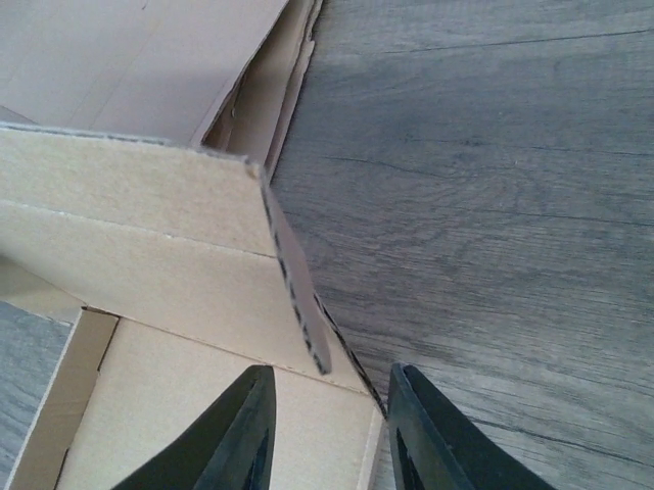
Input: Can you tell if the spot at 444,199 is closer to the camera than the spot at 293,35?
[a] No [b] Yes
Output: [b] Yes
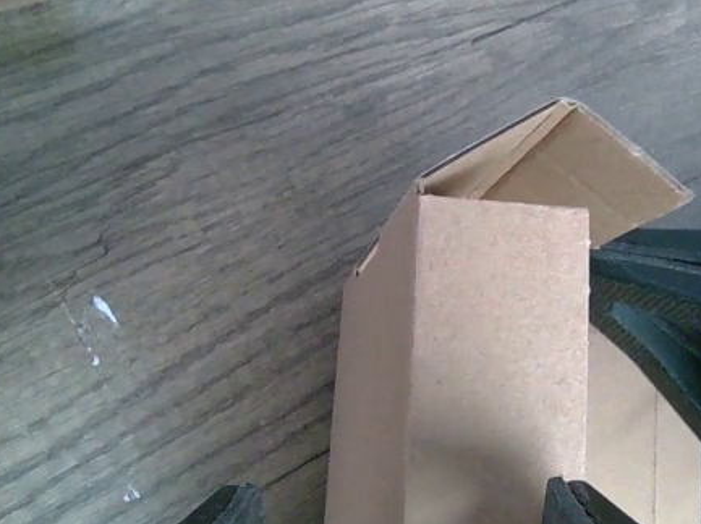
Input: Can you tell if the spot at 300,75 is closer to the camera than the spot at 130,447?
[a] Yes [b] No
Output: [b] No
